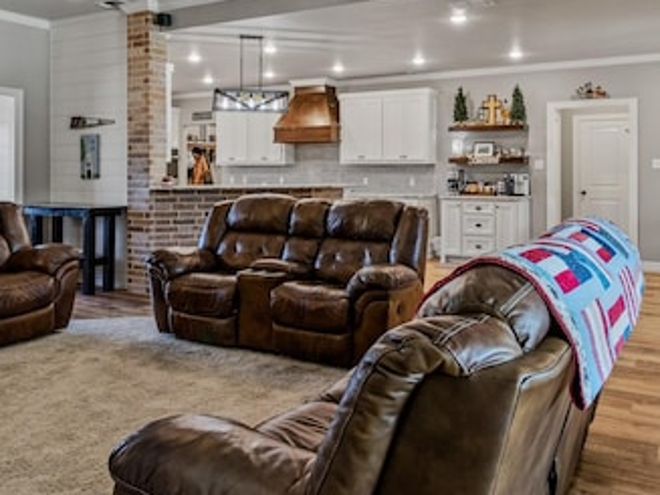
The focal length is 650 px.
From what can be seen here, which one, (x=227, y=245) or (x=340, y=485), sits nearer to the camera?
(x=340, y=485)

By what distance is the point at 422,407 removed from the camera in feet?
3.83

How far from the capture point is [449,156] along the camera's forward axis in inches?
344

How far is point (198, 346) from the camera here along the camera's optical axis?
14.4 feet

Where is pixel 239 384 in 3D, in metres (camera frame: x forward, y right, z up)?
(3.64, -0.50, -0.74)

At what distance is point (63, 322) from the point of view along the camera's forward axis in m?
4.67

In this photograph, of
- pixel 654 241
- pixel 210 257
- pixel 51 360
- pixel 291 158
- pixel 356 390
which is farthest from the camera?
pixel 291 158

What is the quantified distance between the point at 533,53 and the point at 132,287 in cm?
511

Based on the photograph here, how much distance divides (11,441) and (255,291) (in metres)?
1.72

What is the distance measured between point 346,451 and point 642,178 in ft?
24.9

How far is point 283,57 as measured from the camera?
24.5ft

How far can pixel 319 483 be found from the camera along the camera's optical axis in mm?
1236

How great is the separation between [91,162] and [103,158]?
183 mm

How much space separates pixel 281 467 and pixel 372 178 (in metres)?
8.19

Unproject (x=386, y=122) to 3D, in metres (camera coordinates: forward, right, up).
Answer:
(8.80, 0.77, 1.74)

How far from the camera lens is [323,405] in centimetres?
204

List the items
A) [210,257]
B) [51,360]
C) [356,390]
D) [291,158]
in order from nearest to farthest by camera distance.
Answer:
[356,390], [51,360], [210,257], [291,158]

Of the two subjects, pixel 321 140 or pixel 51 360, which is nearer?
pixel 51 360

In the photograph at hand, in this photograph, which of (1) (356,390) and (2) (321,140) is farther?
(2) (321,140)

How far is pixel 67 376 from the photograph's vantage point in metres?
3.72

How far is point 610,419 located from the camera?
3200 millimetres

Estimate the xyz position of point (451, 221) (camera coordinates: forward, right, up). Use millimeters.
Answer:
(8578, 1593, 367)

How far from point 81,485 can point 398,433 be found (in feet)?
5.70
